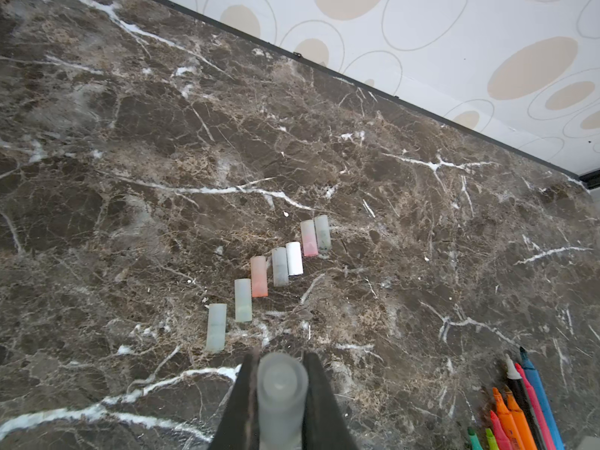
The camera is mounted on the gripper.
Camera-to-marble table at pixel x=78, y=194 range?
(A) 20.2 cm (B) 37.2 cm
A
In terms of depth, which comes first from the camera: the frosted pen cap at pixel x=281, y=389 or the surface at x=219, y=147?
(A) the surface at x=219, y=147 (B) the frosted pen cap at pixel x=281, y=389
B
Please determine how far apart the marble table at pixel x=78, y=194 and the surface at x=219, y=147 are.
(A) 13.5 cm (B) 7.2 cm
A
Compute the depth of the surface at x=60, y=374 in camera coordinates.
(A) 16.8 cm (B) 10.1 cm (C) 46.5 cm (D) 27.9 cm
A
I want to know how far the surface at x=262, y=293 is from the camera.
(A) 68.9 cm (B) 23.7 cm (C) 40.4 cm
B
